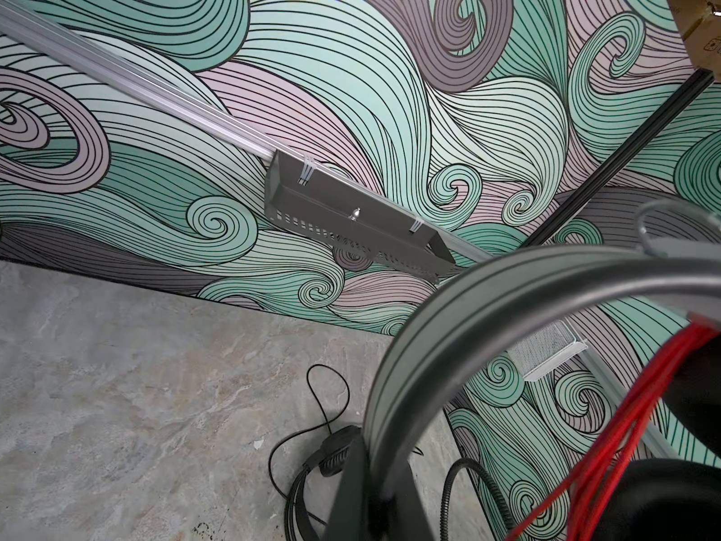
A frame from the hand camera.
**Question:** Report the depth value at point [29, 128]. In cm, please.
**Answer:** about 48.0 cm

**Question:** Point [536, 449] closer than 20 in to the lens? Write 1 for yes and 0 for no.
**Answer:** 0

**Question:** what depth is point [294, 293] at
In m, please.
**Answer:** about 0.821 m

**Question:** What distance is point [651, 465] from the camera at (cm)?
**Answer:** about 13.8 cm

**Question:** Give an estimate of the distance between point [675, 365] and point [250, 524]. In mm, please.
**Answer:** about 591 mm

